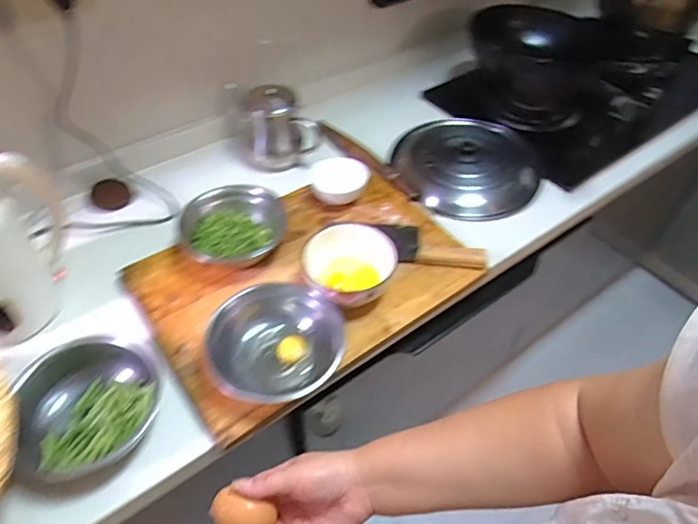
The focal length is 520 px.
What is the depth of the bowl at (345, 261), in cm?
79.1
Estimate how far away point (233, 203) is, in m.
0.816
